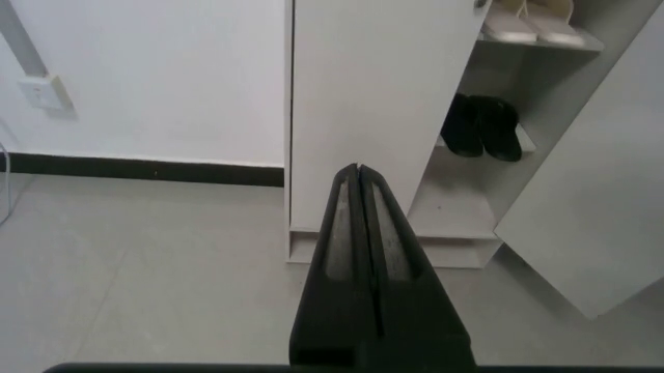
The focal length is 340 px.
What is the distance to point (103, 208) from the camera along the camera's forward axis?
34.07 inches

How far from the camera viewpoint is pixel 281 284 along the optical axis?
30.47 inches

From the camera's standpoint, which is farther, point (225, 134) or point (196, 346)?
point (225, 134)

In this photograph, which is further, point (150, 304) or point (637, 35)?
point (150, 304)

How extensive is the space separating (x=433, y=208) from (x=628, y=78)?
1.379 ft

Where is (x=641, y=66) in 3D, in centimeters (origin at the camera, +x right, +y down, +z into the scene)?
(41.7, -16.5, 45.3)

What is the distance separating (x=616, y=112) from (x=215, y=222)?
32.57 inches

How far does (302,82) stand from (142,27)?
0.429 m

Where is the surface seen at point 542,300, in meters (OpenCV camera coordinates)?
(0.511, 0.269, 0.815)

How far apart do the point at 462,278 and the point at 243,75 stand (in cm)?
70.0

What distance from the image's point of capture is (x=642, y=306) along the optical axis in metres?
0.834

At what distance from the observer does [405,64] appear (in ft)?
1.472

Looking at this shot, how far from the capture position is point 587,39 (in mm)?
518

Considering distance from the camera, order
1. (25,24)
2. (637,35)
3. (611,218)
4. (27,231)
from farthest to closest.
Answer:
1. (27,231)
2. (25,24)
3. (611,218)
4. (637,35)

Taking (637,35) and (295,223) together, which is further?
(295,223)

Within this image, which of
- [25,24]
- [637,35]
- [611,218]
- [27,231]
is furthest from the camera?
[27,231]

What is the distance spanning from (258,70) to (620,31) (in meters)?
0.623

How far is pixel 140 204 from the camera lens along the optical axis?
88.2cm

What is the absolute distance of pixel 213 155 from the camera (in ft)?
2.933

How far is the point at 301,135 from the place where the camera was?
0.517m

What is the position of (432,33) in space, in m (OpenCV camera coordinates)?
(0.126, -0.194, 0.421)

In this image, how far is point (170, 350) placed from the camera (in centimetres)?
65.7

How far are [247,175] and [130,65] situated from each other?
369 millimetres
